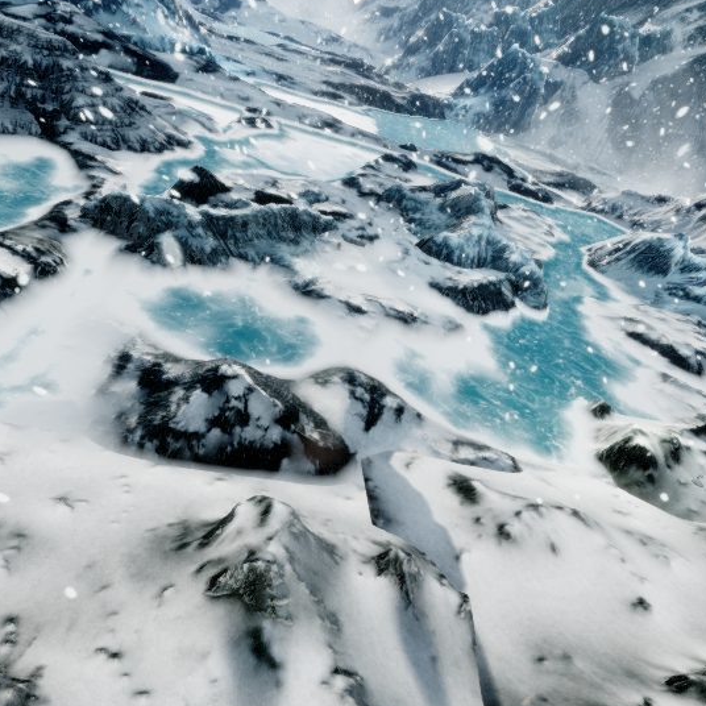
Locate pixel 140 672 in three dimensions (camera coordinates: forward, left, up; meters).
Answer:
(1.81, 0.91, -1.36)

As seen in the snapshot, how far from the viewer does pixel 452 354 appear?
645 cm

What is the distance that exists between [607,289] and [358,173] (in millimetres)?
7574

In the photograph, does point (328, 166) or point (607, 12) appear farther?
point (607, 12)

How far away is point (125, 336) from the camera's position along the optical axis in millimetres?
4412

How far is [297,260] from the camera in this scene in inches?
265

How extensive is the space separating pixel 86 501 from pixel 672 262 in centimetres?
1352

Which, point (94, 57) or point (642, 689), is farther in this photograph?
point (94, 57)

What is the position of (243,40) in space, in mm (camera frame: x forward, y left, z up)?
(28635, 7814, 22123)

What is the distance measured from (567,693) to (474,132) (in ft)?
119

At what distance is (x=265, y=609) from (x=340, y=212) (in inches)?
300

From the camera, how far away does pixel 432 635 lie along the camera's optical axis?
2.56m

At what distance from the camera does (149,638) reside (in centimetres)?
196

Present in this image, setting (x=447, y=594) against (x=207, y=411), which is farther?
(x=207, y=411)

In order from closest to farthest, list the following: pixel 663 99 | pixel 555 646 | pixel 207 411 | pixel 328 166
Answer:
pixel 555 646 → pixel 207 411 → pixel 328 166 → pixel 663 99

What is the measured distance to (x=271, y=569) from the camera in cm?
213

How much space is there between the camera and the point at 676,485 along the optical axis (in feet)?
16.1

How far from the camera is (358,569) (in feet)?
8.71

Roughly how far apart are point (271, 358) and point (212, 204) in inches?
143

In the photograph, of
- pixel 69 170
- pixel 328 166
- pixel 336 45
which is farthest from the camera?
pixel 336 45

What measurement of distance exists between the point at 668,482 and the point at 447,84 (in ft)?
151

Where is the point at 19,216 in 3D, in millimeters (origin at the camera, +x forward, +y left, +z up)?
(5810, 4848, 1981)

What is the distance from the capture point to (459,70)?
43.6 meters
